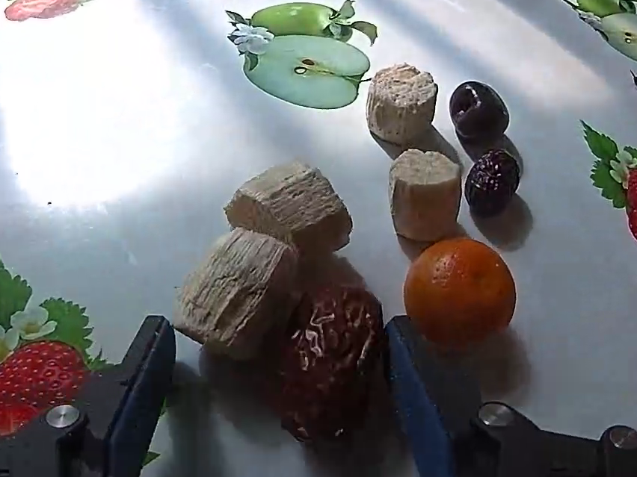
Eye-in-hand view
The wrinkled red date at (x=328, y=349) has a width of 3 centimeters.
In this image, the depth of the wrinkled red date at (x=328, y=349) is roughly 10 centimeters.
